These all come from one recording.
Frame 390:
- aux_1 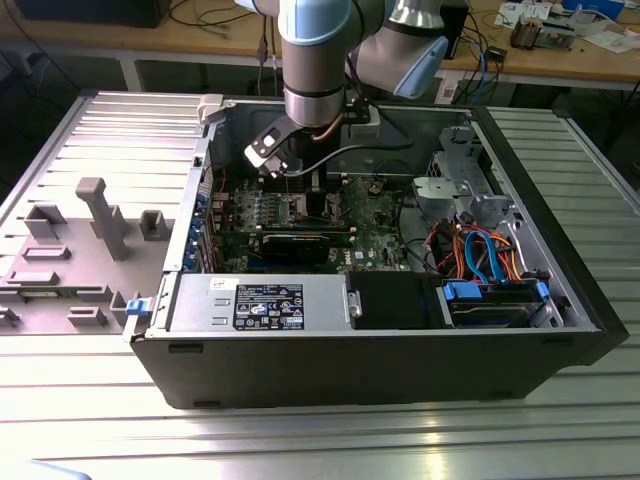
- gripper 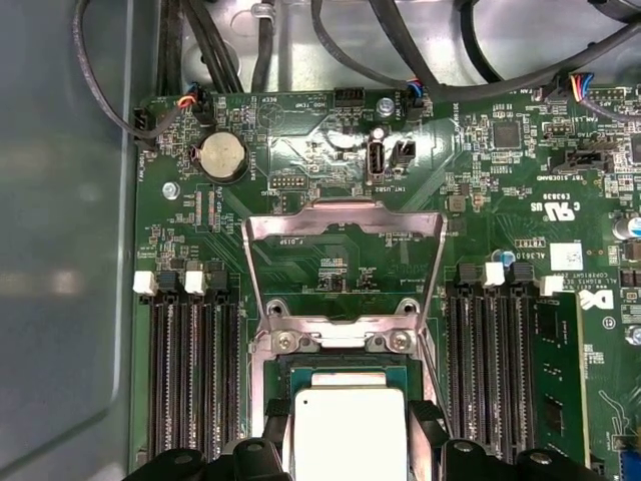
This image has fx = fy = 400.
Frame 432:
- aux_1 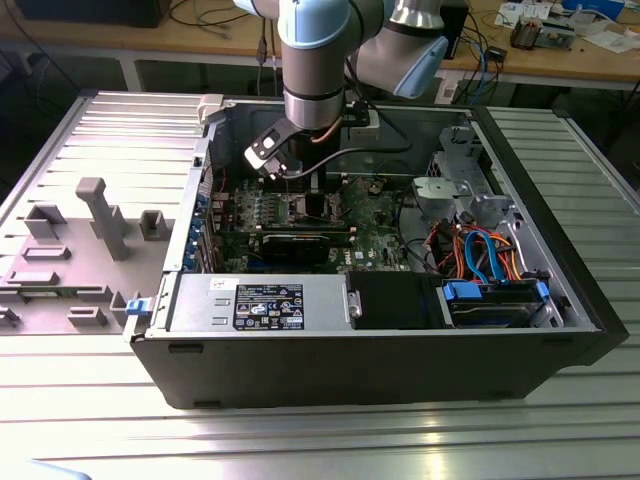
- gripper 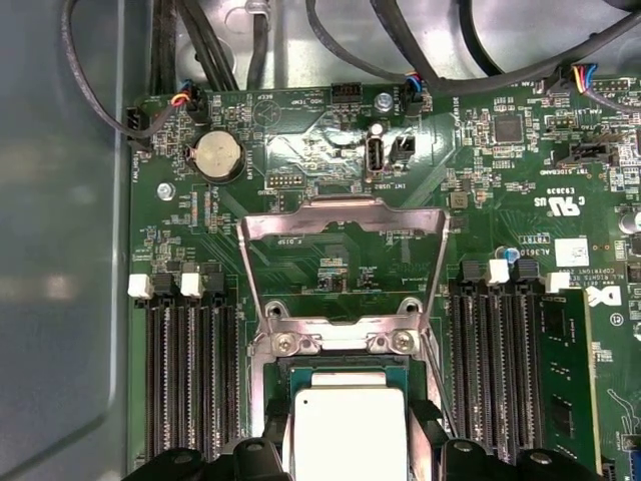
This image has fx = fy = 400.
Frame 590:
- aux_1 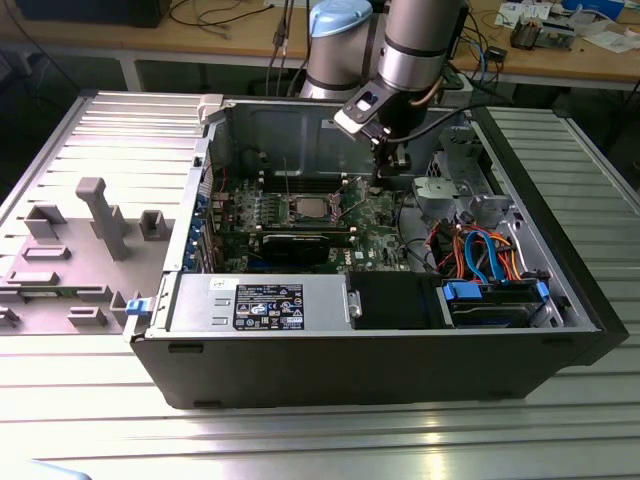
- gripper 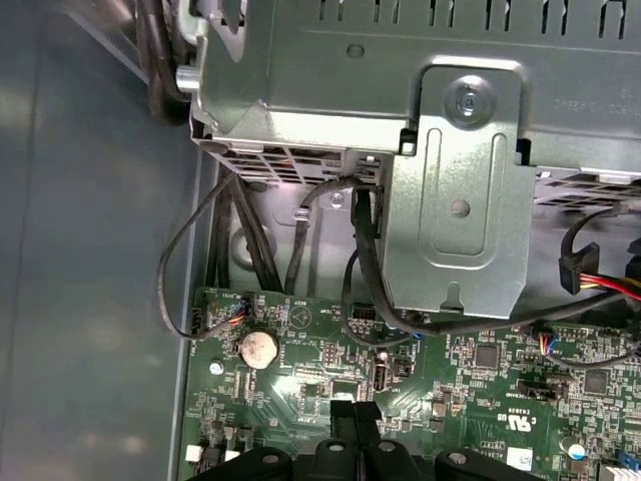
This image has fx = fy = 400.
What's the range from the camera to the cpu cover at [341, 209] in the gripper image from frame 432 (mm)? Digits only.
109
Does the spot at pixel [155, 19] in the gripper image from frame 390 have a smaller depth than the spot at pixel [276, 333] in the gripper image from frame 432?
Nope
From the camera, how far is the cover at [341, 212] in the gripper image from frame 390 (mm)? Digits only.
113
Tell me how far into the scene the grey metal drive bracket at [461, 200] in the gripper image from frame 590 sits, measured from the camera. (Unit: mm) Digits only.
134
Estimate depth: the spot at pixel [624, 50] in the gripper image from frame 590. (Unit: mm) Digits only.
132
